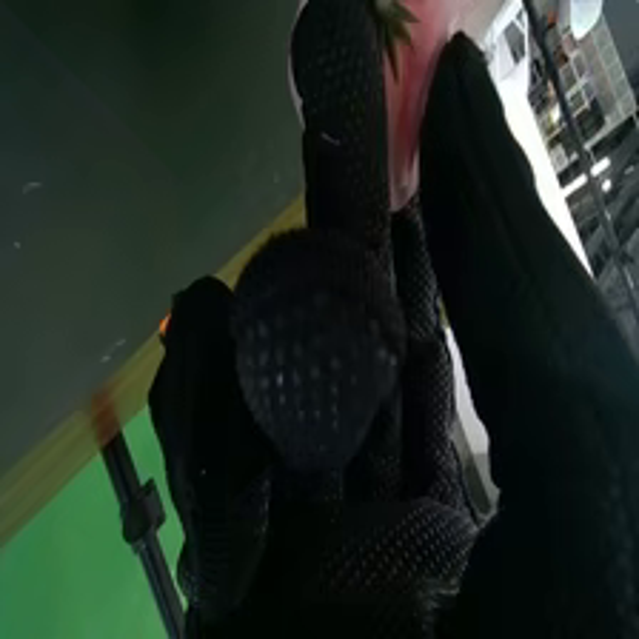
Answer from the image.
Please tell me the depth of point column 87, row 232 as seen from the camera. Tell me briefly.

The distance from the camera to point column 87, row 232 is 123 mm.

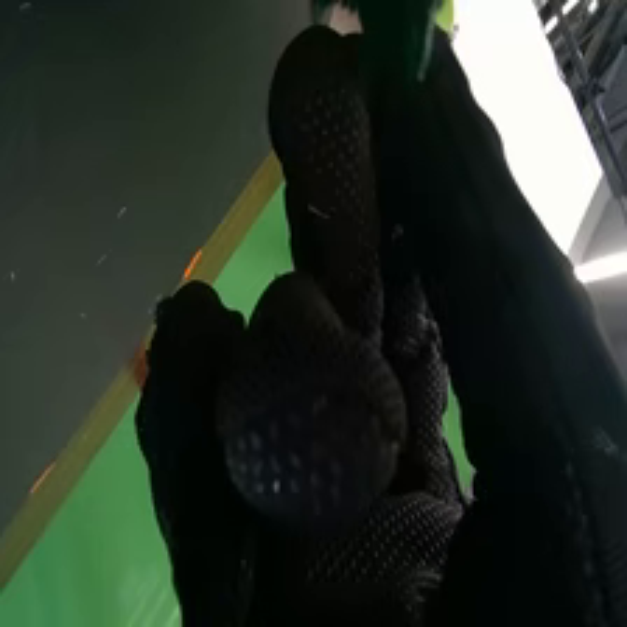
Please tell me the depth of point column 152, row 295 as seen from the camera. Tell me briefly.

The distance from the camera to point column 152, row 295 is 254 mm.

